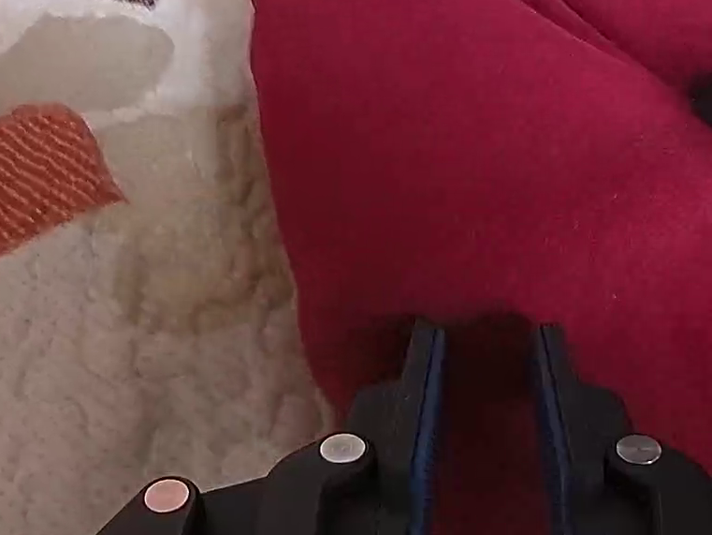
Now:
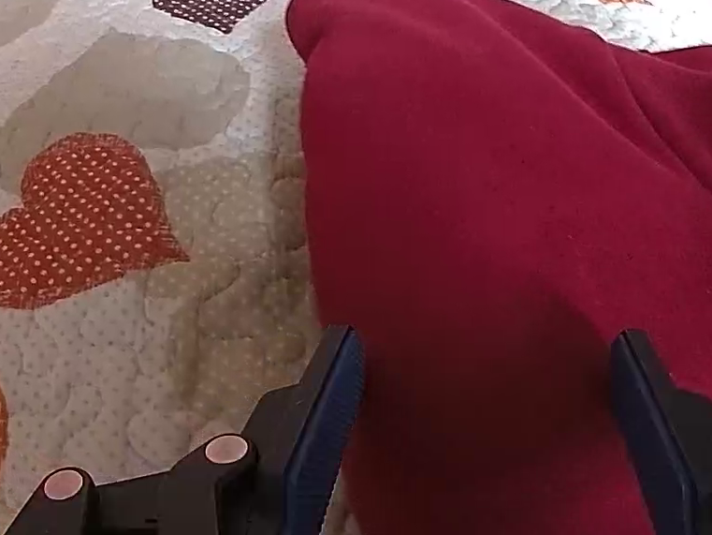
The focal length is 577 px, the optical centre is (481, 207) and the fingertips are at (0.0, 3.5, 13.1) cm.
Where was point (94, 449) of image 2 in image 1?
[53, 370]
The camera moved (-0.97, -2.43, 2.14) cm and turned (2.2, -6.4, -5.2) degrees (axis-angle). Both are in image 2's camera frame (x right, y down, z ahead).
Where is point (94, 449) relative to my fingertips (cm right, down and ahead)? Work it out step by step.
Same point in image 1: (53, 370)
Lens distortion: too large to triangulate
Depth ~ 12.8 cm
Right of the camera ~ -11.2 cm
Down from the camera ~ 7.0 cm
From the fingertips = (right, down, depth) - fingertips = (-11.2, 7.0, 12.8) - (0.0, 3.5, 13.1) = (-11.2, 3.5, -0.3) cm
Between the fingers? no
